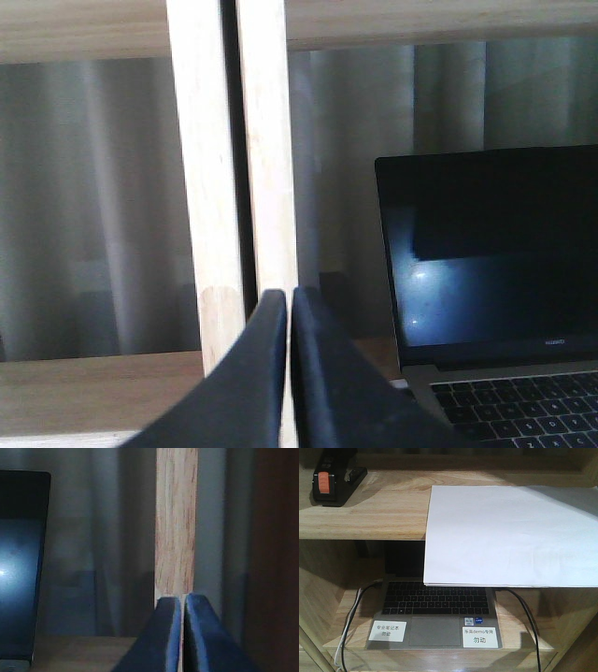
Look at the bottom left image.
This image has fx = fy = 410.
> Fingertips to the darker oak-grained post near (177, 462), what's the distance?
0.084 m
